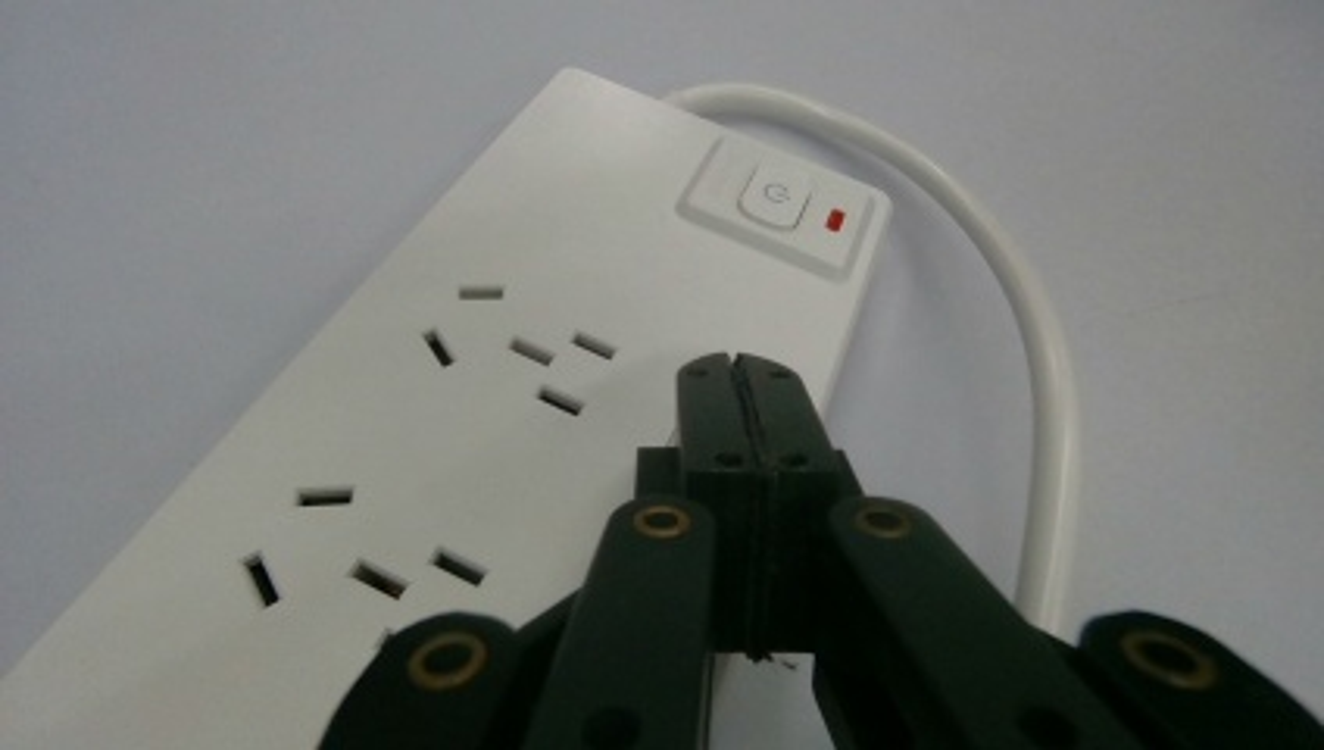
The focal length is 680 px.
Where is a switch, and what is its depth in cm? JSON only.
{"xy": [775, 198], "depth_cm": 14.5}
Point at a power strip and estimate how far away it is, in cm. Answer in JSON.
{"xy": [635, 242], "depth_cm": 13.6}
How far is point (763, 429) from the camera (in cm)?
8.4
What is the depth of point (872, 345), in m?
0.162
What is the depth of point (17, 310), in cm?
13.8
